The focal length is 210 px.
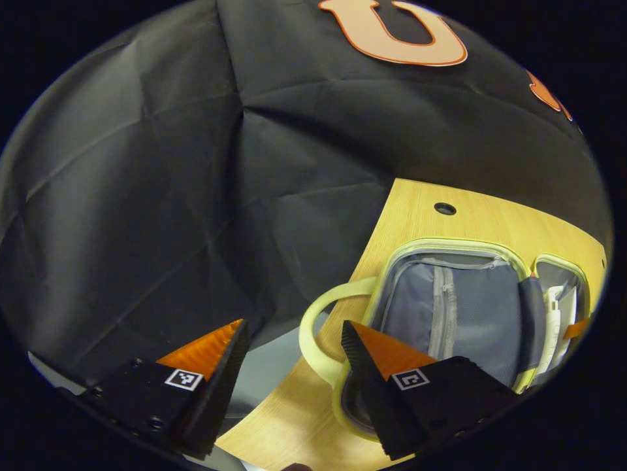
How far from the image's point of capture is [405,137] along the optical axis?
0.468 meters

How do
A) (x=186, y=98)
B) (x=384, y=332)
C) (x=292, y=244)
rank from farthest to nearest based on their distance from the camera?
(x=292, y=244) > (x=186, y=98) > (x=384, y=332)

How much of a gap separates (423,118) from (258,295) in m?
0.898

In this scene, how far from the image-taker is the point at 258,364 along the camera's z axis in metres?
0.790

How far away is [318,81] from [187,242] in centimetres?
62.9

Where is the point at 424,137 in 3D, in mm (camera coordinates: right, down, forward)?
(296, -292, 438)

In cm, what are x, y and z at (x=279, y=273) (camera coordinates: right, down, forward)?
(-13.4, 17.5, 81.9)

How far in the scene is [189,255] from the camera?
0.536 metres

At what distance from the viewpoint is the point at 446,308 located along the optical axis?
0.224m

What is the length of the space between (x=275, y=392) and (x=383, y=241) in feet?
1.134

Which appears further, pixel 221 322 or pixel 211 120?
pixel 221 322

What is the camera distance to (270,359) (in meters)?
0.813

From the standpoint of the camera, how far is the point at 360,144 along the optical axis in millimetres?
548

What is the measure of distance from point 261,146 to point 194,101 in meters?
0.276

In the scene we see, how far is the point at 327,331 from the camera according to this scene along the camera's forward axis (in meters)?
0.245

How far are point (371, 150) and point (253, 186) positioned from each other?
0.392 m

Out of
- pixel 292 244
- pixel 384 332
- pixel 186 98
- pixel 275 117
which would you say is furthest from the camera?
pixel 292 244

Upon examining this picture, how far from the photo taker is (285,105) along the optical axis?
0.503 metres

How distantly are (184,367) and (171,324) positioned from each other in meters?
0.649

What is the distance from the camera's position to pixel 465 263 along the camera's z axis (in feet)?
0.893

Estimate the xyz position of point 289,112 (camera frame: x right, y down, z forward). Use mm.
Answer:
(-62, -414, 520)

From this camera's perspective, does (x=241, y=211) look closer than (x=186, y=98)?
No
